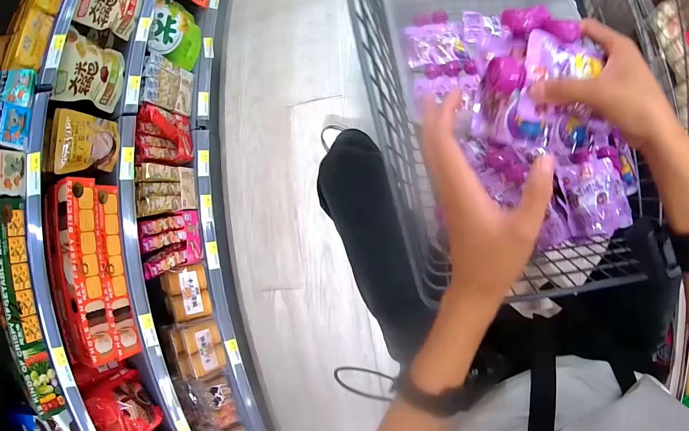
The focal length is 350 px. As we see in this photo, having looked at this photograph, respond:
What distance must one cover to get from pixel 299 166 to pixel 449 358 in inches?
37.16

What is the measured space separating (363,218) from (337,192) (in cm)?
5.6

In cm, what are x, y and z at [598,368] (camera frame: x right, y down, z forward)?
(30.6, 19.8, 31.4)

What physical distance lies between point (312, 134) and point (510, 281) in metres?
0.965

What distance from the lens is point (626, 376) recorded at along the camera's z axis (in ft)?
0.950

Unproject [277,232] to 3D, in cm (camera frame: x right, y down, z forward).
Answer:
(-22.9, 5.6, 115.3)

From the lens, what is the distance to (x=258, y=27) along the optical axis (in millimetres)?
1185

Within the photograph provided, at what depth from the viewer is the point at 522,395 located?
1.103 ft

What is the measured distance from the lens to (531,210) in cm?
20.6

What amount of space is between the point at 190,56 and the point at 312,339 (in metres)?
1.068

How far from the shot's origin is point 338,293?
112.7cm

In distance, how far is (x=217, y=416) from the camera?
101.7 cm

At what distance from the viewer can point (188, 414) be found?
1.038 metres

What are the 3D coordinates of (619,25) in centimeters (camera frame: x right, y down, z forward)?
(58.9, -45.2, 51.1)

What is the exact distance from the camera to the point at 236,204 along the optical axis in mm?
1201

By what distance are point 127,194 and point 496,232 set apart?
0.917 metres

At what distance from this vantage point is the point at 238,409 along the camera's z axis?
1078 mm
